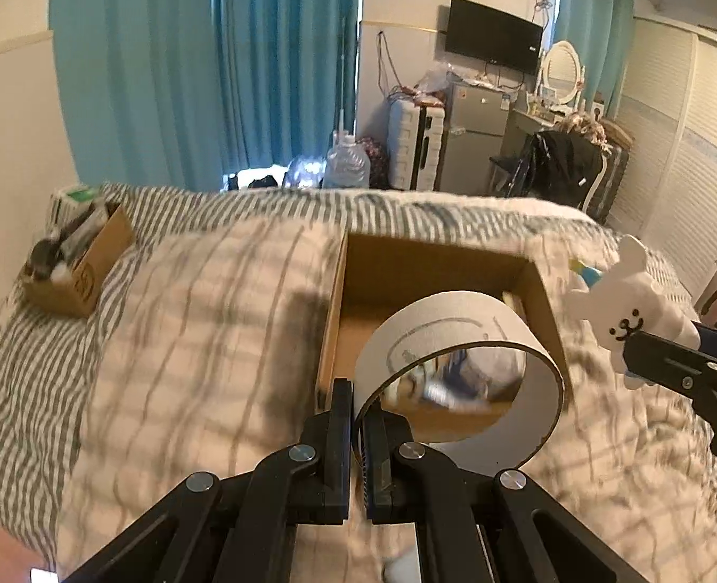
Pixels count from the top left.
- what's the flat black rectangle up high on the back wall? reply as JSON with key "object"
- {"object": "television"}
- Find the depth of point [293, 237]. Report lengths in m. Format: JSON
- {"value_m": 0.432}
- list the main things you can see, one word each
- Boxes, curtains, suitcase, mirror, chair, blanket, ring
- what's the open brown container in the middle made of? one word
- Cardboard
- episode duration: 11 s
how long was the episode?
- The episode lasted 11 s.
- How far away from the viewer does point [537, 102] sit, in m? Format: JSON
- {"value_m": 1.745}
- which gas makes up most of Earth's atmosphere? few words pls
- Nitrogen, about 78%
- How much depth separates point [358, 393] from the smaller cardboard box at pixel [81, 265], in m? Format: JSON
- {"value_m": 0.274}
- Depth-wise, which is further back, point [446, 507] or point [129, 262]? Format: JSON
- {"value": "point [129, 262]"}
